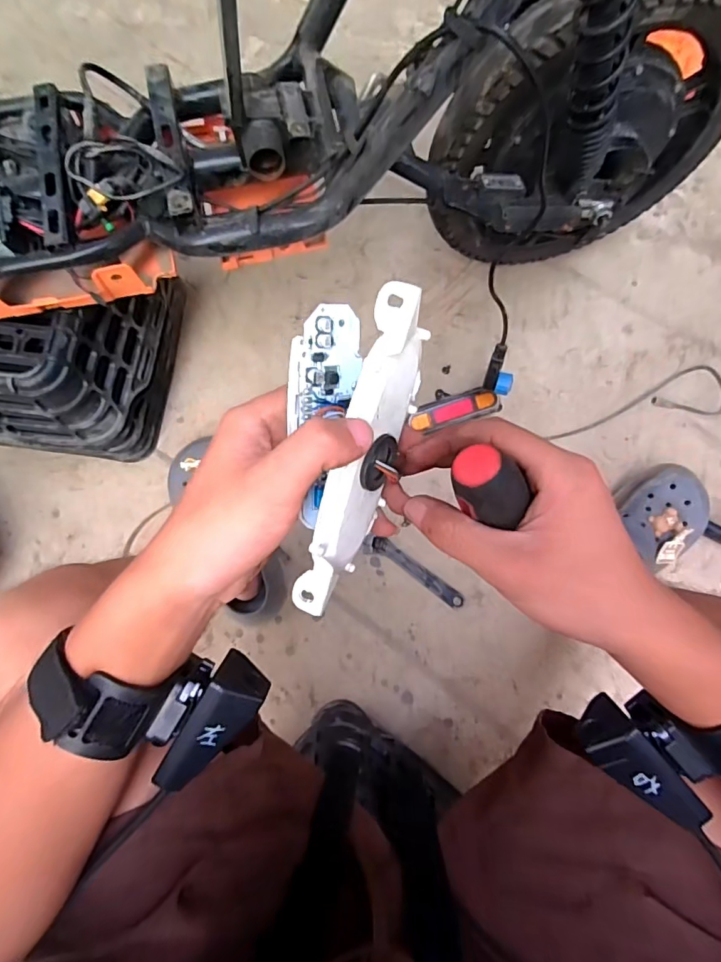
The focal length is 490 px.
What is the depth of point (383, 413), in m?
0.227
